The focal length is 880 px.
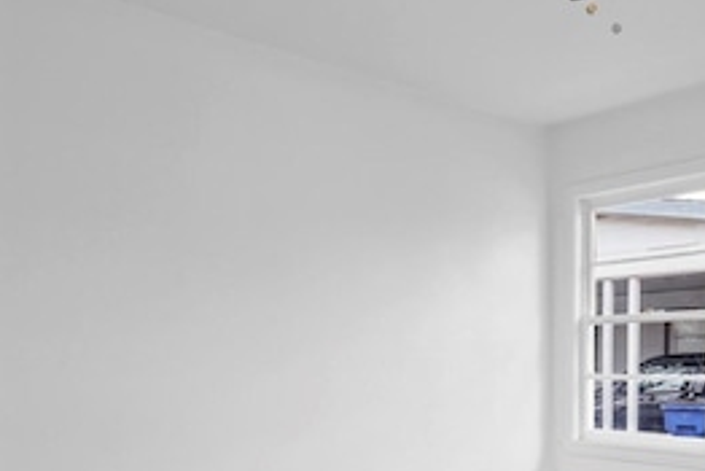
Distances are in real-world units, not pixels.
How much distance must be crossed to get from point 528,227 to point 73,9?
270 cm

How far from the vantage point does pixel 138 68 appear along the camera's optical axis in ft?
11.5

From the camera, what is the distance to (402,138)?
4442mm

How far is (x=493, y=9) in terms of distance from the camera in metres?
3.50

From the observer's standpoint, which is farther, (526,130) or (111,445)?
(526,130)

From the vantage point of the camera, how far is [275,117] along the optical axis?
392 cm

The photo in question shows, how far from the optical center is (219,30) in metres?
3.75

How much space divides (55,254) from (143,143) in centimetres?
56

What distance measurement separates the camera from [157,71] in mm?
3553

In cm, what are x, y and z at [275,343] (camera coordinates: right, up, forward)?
(-33, -48, 380)

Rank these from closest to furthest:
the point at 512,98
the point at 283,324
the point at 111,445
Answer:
1. the point at 111,445
2. the point at 283,324
3. the point at 512,98

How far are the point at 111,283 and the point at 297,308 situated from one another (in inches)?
34.6

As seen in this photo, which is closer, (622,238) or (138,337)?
(138,337)

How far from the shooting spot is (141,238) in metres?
3.44

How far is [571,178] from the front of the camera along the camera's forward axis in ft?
16.3

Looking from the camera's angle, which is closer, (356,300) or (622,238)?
(356,300)

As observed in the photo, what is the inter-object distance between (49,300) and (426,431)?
2.00 m

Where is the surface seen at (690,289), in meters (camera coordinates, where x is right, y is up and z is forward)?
(1.75, -0.28, 4.48)

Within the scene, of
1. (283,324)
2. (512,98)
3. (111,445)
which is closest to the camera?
(111,445)

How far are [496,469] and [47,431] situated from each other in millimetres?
2468

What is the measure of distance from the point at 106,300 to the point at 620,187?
109 inches

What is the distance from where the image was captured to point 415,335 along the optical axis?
4361 millimetres

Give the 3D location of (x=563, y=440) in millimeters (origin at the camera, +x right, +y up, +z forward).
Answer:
(1201, -1162, 4825)
